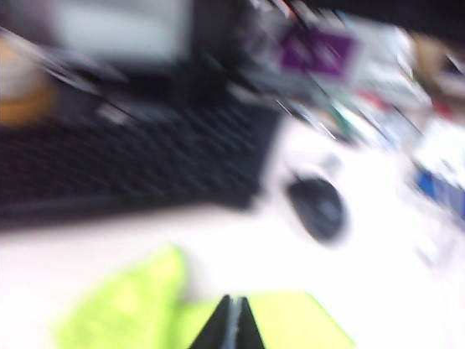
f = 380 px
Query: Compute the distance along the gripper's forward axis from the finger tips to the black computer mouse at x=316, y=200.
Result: About 311 millimeters
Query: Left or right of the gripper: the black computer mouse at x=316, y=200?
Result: Right
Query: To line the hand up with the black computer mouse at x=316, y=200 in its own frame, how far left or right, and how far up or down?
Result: Right 60 millimeters, down 200 millimeters
